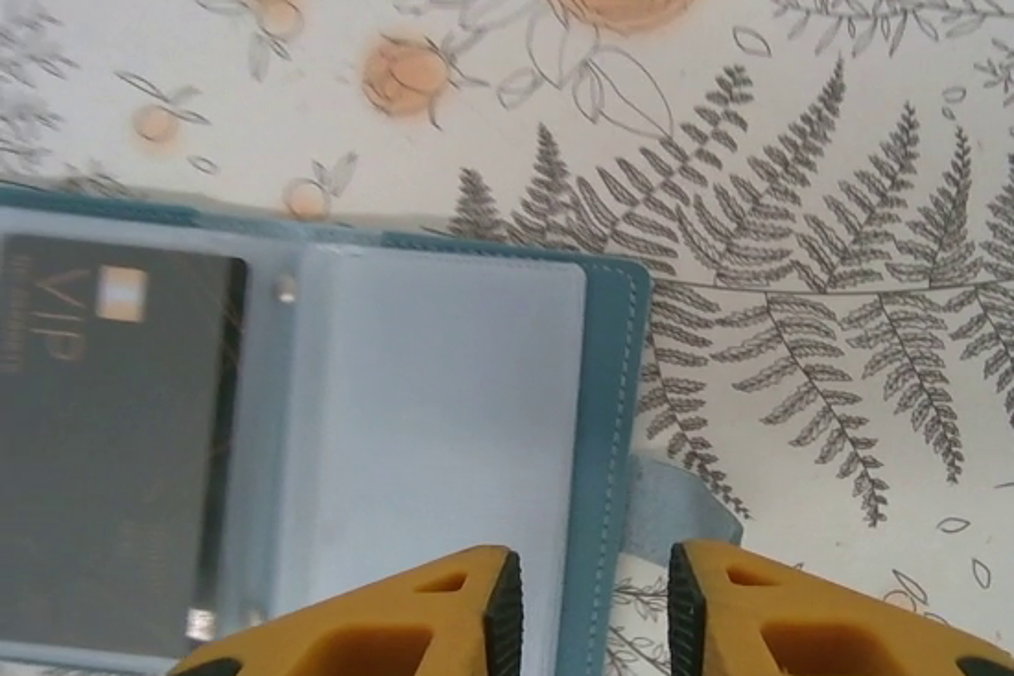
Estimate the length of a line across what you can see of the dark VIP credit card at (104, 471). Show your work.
Real size ~ 8.7 cm
Edges: (89, 647), (125, 247)
Size in pixels = sqrt((125 - 89)**2 + (647 - 247)**2) = 402 px
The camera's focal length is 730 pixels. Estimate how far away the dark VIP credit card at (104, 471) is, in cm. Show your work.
Depth = focal length * real size / size in pixels = 730 * 8.7 / 402 = 15.8 cm
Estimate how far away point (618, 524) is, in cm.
15.3
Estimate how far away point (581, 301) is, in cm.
15.1
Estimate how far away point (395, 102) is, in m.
0.163
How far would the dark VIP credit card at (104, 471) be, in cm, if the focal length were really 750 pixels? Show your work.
Depth = focal length * real size / size in pixels = 750 * 8.7 / 402 = 16.2 cm
